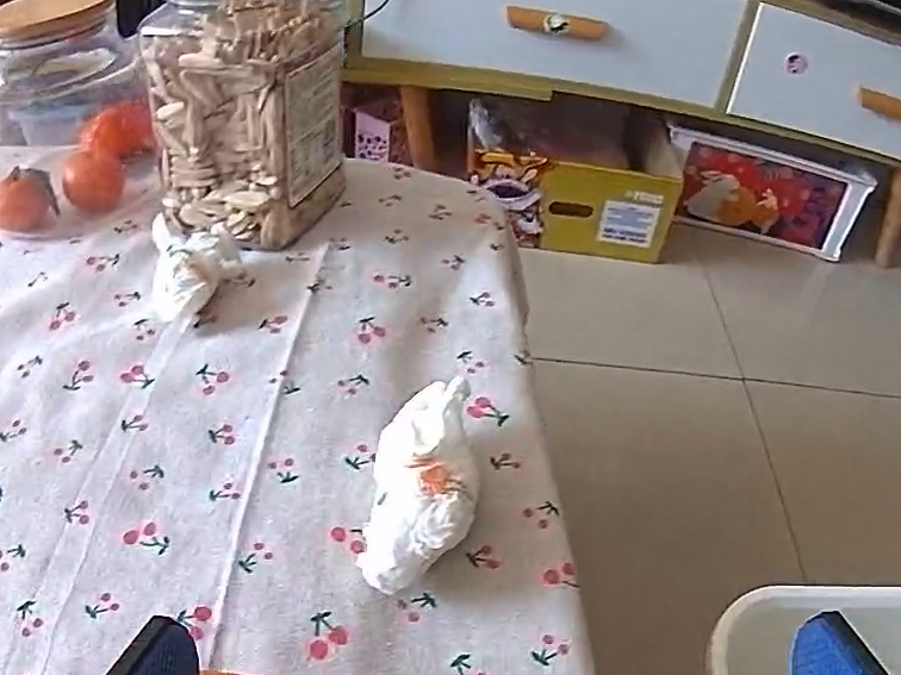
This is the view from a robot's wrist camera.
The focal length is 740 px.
Which edge should a side-to-side scan start from, left or right, if the seed jar is meant to come ahead of the crumpled tissue?
Left
On a slide of this picture viewed from its reverse side, which way from the crumpled tissue is the seed jar, left or right?
Right
Suppose the white bin at (893, 632) gets flicked horizontally so it crosses the whole picture before leaving. Does it go right or left?
Left
